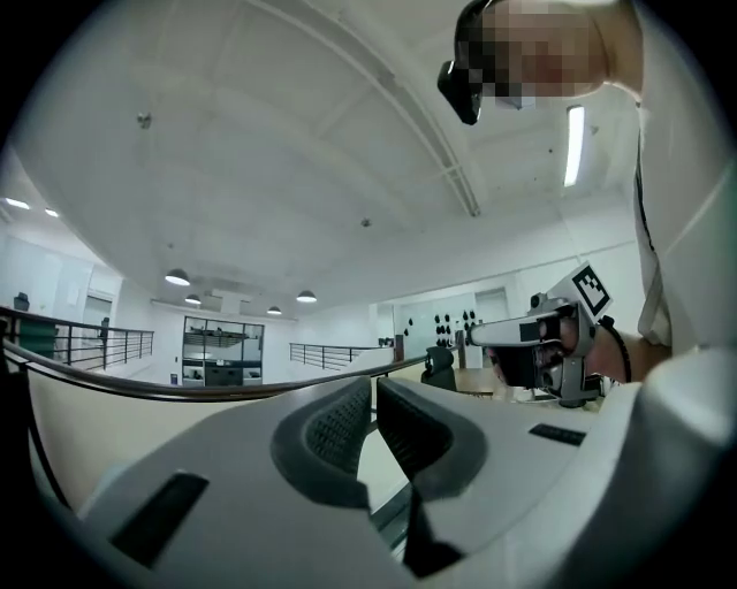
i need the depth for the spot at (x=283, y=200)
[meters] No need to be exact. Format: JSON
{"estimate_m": 2.7}

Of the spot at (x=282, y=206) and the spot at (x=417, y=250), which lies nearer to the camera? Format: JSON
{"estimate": "spot at (x=282, y=206)"}

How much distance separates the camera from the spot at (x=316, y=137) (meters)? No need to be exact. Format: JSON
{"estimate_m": 1.7}

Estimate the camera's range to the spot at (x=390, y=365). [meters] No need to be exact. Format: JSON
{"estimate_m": 1.3}

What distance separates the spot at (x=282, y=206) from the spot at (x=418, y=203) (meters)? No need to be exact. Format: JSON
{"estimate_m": 2.5}

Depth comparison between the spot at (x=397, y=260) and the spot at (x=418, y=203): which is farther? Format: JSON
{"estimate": "spot at (x=397, y=260)"}

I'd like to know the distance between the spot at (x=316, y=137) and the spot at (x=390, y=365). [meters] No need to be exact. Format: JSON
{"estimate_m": 2.7}

